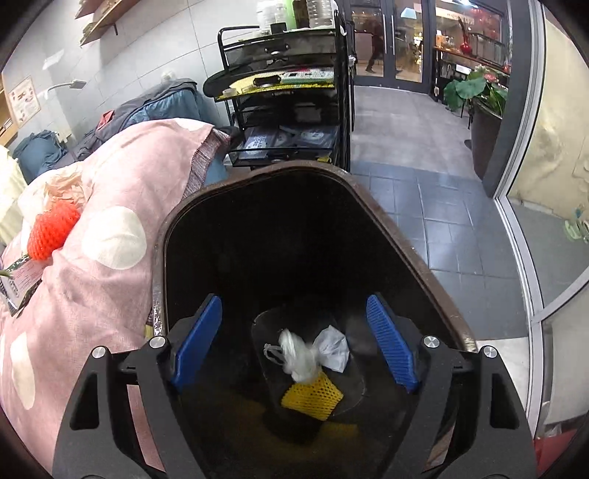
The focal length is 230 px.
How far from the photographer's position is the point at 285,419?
0.308 metres

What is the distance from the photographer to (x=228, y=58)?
50.3 cm

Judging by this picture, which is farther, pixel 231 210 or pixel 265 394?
pixel 265 394

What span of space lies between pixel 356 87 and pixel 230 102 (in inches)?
127.79

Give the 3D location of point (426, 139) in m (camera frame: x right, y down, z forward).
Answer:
(1.287, -0.975, 1.808)

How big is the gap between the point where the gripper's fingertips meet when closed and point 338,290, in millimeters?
253

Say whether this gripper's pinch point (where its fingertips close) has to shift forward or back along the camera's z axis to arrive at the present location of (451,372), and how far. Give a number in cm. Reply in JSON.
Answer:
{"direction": "back", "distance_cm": 7.7}

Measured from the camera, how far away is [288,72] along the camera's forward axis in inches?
18.75

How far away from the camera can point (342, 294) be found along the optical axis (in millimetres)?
356

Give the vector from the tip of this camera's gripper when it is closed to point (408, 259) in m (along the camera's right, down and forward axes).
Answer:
(0.086, -0.020, 0.031)

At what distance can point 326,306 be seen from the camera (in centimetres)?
43.6

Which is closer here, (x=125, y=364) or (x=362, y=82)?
(x=125, y=364)

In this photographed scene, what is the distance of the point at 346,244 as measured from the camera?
0.883 feet

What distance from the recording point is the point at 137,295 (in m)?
0.147

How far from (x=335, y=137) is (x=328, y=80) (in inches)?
8.48

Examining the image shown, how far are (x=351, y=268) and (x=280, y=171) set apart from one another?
0.148 metres

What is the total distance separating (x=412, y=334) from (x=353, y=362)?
1.175 feet

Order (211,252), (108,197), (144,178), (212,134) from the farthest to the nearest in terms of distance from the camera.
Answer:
(212,134) → (211,252) → (144,178) → (108,197)

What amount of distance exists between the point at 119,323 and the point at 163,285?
5.8cm

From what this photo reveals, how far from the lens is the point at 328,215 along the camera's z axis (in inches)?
10.78

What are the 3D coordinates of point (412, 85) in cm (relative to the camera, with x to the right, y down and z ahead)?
(205.2, -269.4, 292.9)

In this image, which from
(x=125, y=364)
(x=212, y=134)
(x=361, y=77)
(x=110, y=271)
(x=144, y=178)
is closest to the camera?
(x=125, y=364)

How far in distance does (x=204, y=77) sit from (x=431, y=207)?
1485 millimetres

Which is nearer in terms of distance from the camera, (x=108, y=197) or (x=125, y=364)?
(x=125, y=364)

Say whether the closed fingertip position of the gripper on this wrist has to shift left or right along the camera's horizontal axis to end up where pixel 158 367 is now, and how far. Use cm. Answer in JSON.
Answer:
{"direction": "left", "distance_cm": 4.9}

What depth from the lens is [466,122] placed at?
82.66 inches

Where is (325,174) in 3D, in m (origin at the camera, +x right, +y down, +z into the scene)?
(0.033, -0.070, 0.240)
